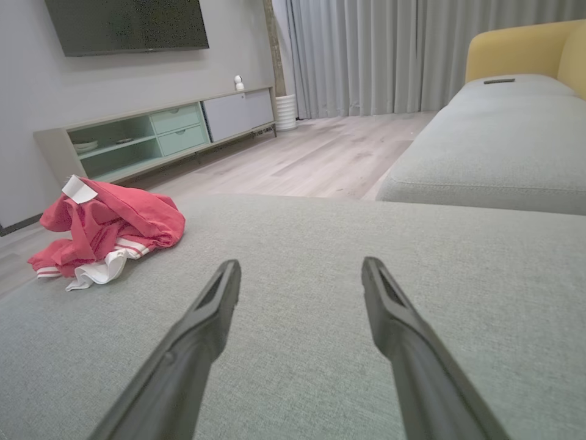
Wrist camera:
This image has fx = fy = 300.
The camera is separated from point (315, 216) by 0.432 metres.
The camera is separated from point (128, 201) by 0.397 metres.
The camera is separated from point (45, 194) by 1.932 metres.
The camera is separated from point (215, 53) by 3.017 metres.
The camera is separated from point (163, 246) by 0.401 metres.
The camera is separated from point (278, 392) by 0.193 metres.
